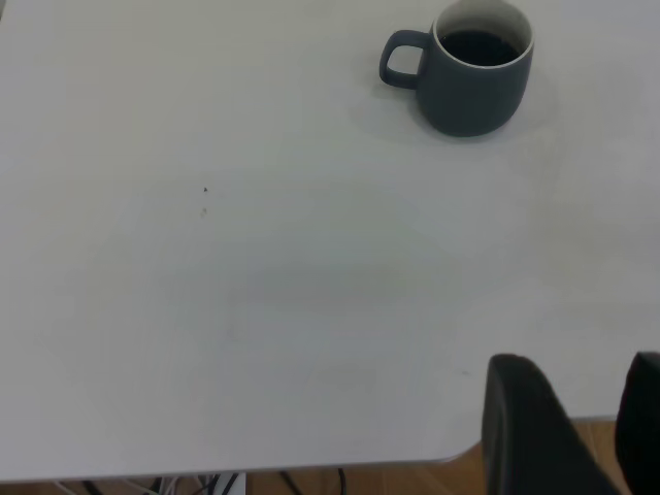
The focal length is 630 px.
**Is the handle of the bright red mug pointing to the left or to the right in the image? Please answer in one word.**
Left, although the mug is dark grey rather than bright red.

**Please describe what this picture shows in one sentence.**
A dark grey mug with a light interior and dark contents stands on a white tabletop, with dark gripper fingers at the lower right and several cables visible below the table's edge.

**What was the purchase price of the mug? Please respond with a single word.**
Unknown; the price of the mug cannot be determined from the photo.

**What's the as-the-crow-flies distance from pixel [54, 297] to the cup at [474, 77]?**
0.385 m

